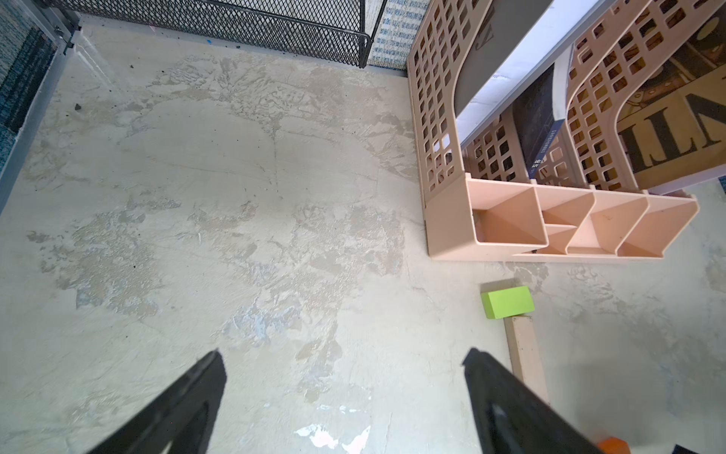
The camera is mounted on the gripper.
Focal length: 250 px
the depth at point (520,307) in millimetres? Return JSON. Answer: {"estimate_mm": 312}
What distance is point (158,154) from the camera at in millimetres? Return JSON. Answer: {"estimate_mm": 291}
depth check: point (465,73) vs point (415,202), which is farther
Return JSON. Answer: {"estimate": "point (415,202)"}
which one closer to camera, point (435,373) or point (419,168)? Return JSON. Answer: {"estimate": "point (435,373)"}
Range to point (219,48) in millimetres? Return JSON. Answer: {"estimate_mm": 351}
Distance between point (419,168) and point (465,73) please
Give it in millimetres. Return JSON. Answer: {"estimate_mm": 120}
